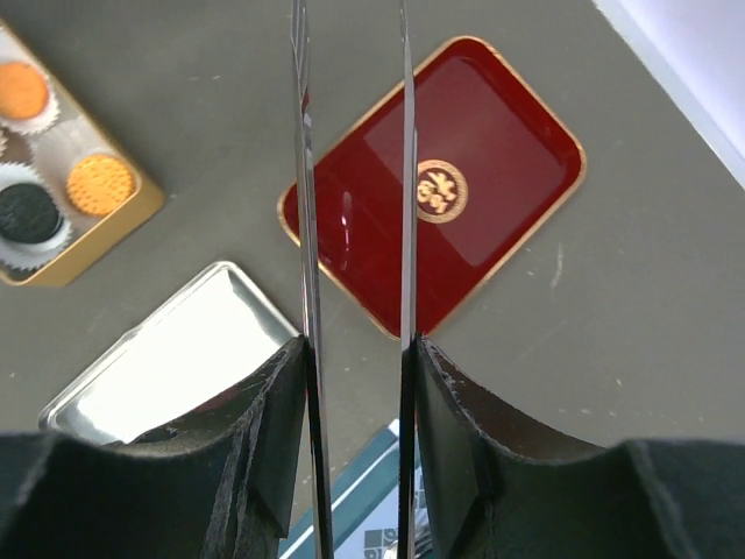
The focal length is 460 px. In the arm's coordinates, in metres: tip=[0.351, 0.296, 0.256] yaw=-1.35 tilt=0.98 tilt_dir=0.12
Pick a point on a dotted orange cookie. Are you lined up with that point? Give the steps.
Dotted orange cookie: at (99, 183)
Where the gripper would land if lowered straight down: (323, 334)
Offset right in the image ≈ -0.176 m
Offset up in the image ≈ 0.115 m
Image right, in the arm's axes = (cos(yaw), sin(yaw)) = (cos(-1.35), sin(-1.35)) = (0.219, -0.976)
Image up, in the arm's axes = (-sin(yaw), cos(yaw)) = (0.976, 0.219)
Move = offset right · image right + offset up · image up = -0.176 · (0.219, -0.976) + 0.115 · (0.976, 0.219) = (0.074, 0.197) m
New position = tip + move = (0.351, 0.296) + (0.074, 0.197) = (0.425, 0.493) m
Length of the move = √(0.074² + 0.197²) = 0.210 m
Lined up (within 0.02 m)? 0.210 ≥ 0.02, so no
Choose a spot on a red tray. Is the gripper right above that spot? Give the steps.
Red tray: at (503, 163)
Where the gripper would land if lowered straight down: (323, 334)
Offset right in the image ≈ 0.157 m
Offset up in the image ≈ 0.152 m
Image right, in the arm's axes = (cos(yaw), sin(yaw)) = (cos(-1.35), sin(-1.35)) = (0.219, -0.976)
Image up, in the arm's axes = (-sin(yaw), cos(yaw)) = (0.976, 0.219)
Move = offset right · image right + offset up · image up = 0.157 · (0.219, -0.976) + 0.152 · (0.976, 0.219) = (0.183, -0.120) m
New position = tip + move = (0.351, 0.296) + (0.183, -0.120) = (0.534, 0.176) m
Length of the move = √(0.183² + (-0.120)²) = 0.219 m
Lined up (within 0.02 m)? 0.219 ≥ 0.02, so no
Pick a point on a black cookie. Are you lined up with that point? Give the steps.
Black cookie: at (29, 214)
Where the gripper would land if lowered straight down: (323, 334)
Offset right in the image ≈ -0.222 m
Offset up in the image ≈ 0.088 m
Image right, in the arm's axes = (cos(yaw), sin(yaw)) = (cos(-1.35), sin(-1.35)) = (0.219, -0.976)
Image up, in the arm's axes = (-sin(yaw), cos(yaw)) = (0.976, 0.219)
Move = offset right · image right + offset up · image up = -0.222 · (0.219, -0.976) + 0.088 · (0.976, 0.219) = (0.037, 0.236) m
New position = tip + move = (0.351, 0.296) + (0.037, 0.236) = (0.388, 0.532) m
Length of the move = √(0.037² + 0.236²) = 0.239 m
Lined up (within 0.02 m)? 0.239 ≥ 0.02, so no
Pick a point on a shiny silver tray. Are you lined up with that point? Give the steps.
Shiny silver tray: at (218, 328)
Where the gripper would land if lowered straight down: (323, 334)
Offset right in the image ≈ -0.085 m
Offset up in the image ≈ 0.004 m
Image right, in the arm's axes = (cos(yaw), sin(yaw)) = (cos(-1.35), sin(-1.35)) = (0.219, -0.976)
Image up, in the arm's axes = (-sin(yaw), cos(yaw)) = (0.976, 0.219)
Move = offset right · image right + offset up · image up = -0.085 · (0.219, -0.976) + 0.004 · (0.976, 0.219) = (-0.015, 0.084) m
New position = tip + move = (0.351, 0.296) + (-0.015, 0.084) = (0.336, 0.380) m
Length of the move = √((-0.015)² + 0.084²) = 0.085 m
Lined up (within 0.02 m)? 0.085 ≥ 0.02, so no
